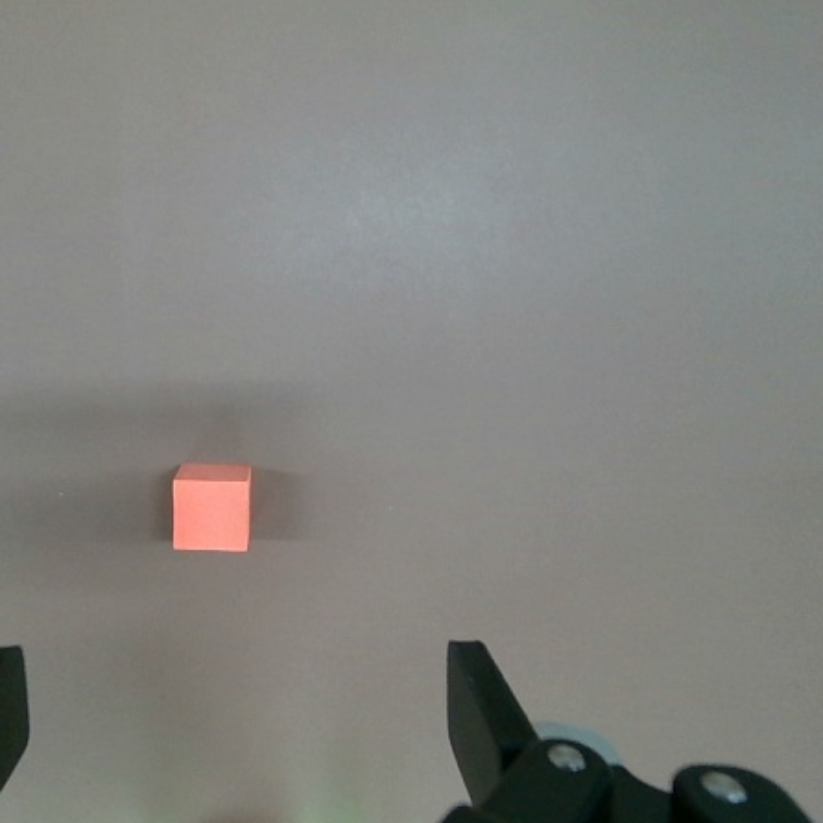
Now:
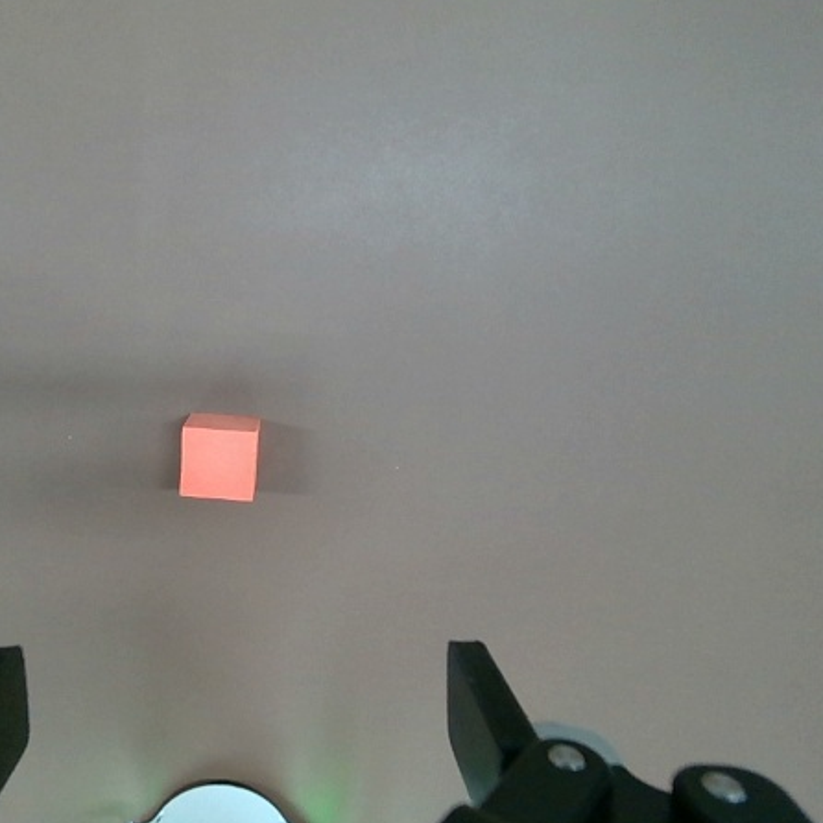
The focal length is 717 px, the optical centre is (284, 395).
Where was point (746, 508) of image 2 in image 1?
[742, 530]
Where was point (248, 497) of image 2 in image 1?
[242, 546]
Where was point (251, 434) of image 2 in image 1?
[243, 483]
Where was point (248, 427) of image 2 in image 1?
[239, 476]
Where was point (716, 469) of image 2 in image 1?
[710, 493]
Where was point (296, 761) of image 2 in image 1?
[305, 812]
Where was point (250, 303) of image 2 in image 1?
[235, 352]
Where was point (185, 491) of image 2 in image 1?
[178, 544]
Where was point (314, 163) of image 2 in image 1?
[292, 211]
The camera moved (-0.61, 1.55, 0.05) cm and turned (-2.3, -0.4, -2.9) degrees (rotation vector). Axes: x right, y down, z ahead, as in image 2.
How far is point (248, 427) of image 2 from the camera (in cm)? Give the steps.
Match in image 1: (239, 476)
Lens distortion: small
Corrected for the turn = (239, 476) rotated by (2.3, 0.4, 2.9) degrees = (241, 445)
Disparity in y = 445 - 427 = 18 px
Pixels from centre = 445 - 395 = 50 px
Depth = (focal length × move down - pixels from centre × move ahead) / disparity = (717 × 1.55 - 50 × 0.05) / 18 = (1111.35 - 2.5) / 18 = 1108.85 / 18 = 61.6 cm
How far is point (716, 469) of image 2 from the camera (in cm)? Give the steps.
Match in image 1: (710, 493)
Lens distortion: small
Corrected for the turn = (710, 493) rotated by (2.3, 0.4, 2.9) degrees = (710, 486)
Disparity in y = 486 - 469 = 17 px
Pixels from centre = 486 - 395 = 91 px
Depth = (focal length × move down - pixels from centre × move ahead) / disparity = (717 × 1.55 - 91 × 0.05) / 17 = (1111.35 - 4.55) / 17 = 1106.8 / 17 = 65.1 cm
